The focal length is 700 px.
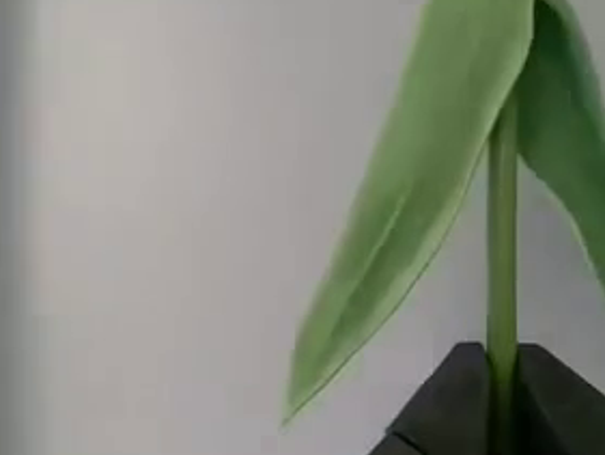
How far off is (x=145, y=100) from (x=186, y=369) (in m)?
0.075

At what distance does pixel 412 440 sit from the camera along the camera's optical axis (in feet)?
0.232

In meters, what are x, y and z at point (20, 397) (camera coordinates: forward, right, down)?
(0.236, -0.086, 0.054)

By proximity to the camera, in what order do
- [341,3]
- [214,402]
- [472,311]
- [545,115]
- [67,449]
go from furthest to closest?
[67,449] → [214,402] → [341,3] → [472,311] → [545,115]

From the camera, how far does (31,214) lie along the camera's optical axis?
23.4 cm

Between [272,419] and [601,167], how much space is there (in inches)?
4.47

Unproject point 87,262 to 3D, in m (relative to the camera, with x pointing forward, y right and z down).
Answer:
(0.220, -0.061, 0.010)

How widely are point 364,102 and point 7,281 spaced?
13.7 centimetres

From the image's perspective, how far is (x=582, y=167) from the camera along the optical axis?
10.0 cm

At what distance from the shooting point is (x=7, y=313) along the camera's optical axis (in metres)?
0.240

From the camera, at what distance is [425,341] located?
0.514 feet

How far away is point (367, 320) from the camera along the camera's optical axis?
90mm

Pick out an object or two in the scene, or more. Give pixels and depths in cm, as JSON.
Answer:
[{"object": "tulip", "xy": [502, 190], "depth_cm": 9.5}]

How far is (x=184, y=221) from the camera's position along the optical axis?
19.9 cm

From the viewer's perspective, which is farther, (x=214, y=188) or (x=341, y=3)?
(x=214, y=188)

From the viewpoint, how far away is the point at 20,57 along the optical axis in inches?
9.31

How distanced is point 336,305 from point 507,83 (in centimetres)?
3.7

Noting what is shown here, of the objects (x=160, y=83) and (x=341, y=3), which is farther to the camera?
(x=160, y=83)
